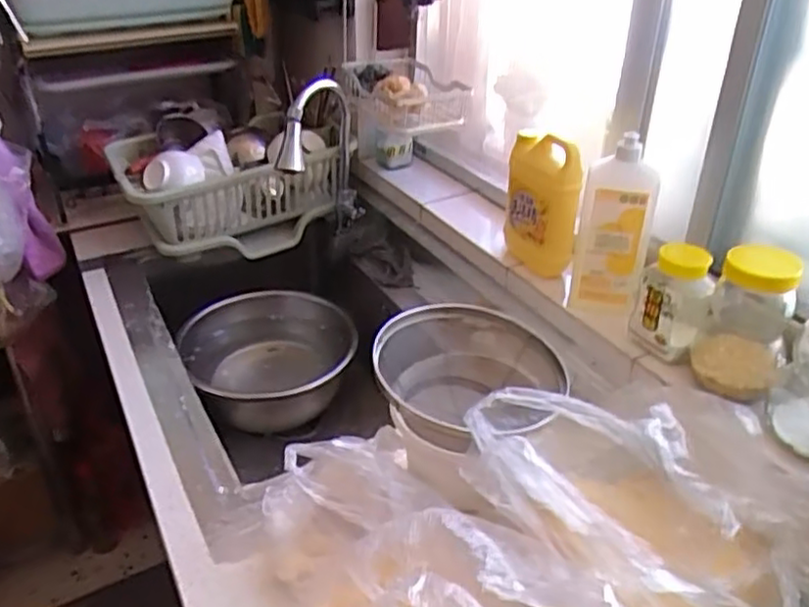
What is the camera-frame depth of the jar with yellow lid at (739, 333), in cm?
75.3
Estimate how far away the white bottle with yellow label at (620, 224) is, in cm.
89.4
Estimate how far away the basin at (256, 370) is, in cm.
122.4
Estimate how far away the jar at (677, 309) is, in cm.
83.7
